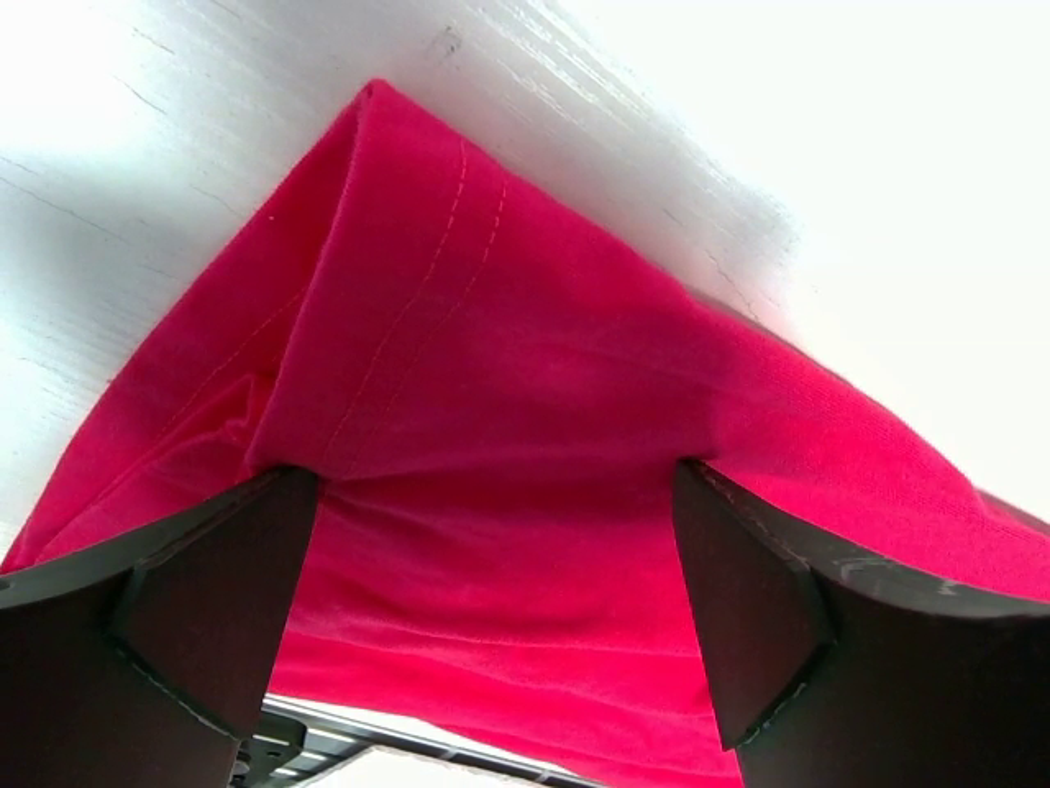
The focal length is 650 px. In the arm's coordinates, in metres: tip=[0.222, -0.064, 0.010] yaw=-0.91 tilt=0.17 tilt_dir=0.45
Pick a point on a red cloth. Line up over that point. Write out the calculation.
Red cloth: pixel (417, 332)
Going straight down, the gripper lands at: (489, 472)
Error right in the image ≈ -0.012 m
Error up in the image ≈ 0.043 m
Image right, in the arm's axes = (cos(yaw), sin(yaw)) = (cos(-0.91), sin(-0.91)) = (0.614, -0.790)
Image up, in the arm's axes = (-sin(yaw), cos(yaw)) = (0.790, 0.614)
Move = error right × image right + error up × image up = -0.012 × (0.614, -0.790) + 0.043 × (0.790, 0.614) = (0.027, 0.036) m
Goal = tip + move = (0.222, -0.064) + (0.027, 0.036) = (0.249, -0.028) m
Length of the move = √(0.027² + 0.036²) = 0.045 m
Lined up to begin with (within 0.02 m)? 0.045 ≥ 0.02, so no
